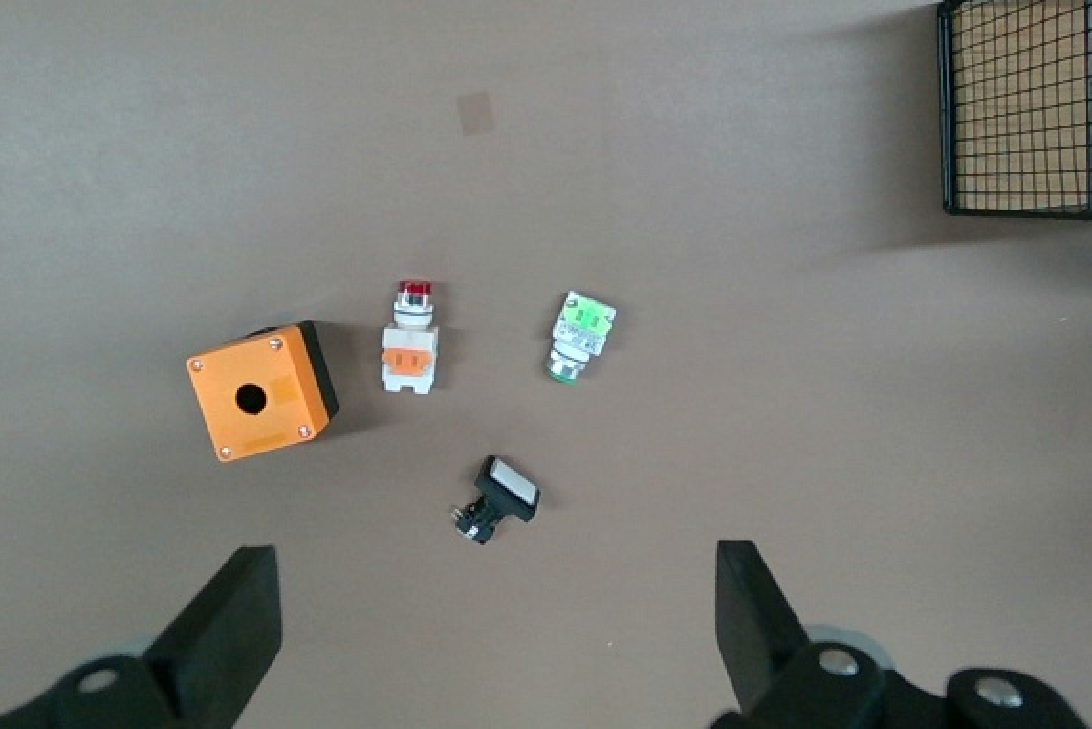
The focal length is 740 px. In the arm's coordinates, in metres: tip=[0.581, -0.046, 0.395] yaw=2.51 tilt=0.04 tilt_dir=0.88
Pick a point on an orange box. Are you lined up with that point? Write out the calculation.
Orange box: at (264, 391)
Spot straight below the gripper: (537, 296)
Error right in the image ≈ -0.191 m
Error up in the image ≈ -0.054 m
Image right, in the arm's axes = (cos(yaw), sin(yaw)) = (cos(2.51), sin(2.51)) = (-0.807, 0.590)
Image up, in the arm's axes = (-sin(yaw), cos(yaw)) = (-0.590, -0.807)
Move = error right · image right + error up · image up = -0.191 · (-0.807, 0.590) + (-0.054) · (-0.590, -0.807) = (0.186, -0.069) m
Goal = tip + move = (0.581, -0.046) + (0.186, -0.069) = (0.767, -0.115) m
Length of the move = √(0.186² + (-0.069)²) = 0.198 m
Lined up (within 0.02 m)? 0.198 ≥ 0.02, so no
